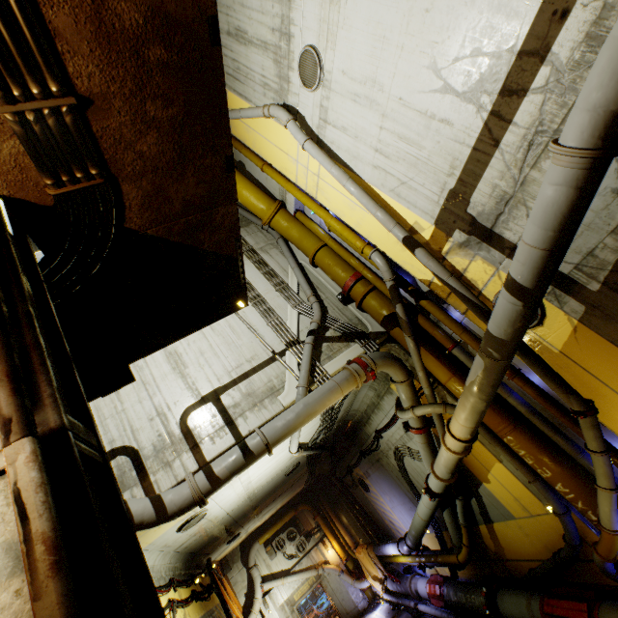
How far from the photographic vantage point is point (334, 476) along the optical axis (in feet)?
60.9

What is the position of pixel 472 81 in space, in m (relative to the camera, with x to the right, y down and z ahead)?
(2.40, -3.33, 4.53)

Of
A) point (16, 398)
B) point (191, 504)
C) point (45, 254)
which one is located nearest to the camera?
point (16, 398)

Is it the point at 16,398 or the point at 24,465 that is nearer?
the point at 24,465

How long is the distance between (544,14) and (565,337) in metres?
4.43

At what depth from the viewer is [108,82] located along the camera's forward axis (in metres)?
2.33

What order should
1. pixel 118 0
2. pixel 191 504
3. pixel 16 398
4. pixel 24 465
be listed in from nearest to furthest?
pixel 24 465
pixel 16 398
pixel 118 0
pixel 191 504

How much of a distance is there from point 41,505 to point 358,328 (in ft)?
26.2

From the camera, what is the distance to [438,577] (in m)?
11.7

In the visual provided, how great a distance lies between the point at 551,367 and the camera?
18.0ft

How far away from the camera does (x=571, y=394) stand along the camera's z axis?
504cm

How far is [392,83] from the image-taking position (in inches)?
217

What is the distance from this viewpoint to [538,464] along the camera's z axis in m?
6.34

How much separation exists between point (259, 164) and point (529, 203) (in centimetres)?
754

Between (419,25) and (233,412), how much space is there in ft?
26.1

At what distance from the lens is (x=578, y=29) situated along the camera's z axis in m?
3.50

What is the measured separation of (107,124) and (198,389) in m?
6.07

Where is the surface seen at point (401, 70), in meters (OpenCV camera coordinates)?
(1.57, -4.08, 5.28)

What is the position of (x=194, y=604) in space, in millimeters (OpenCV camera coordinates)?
(-3793, 9810, 10242)

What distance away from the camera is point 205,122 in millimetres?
2934

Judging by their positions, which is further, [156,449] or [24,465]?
[156,449]

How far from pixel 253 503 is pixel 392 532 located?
26.8 feet

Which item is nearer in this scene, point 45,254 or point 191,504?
point 45,254
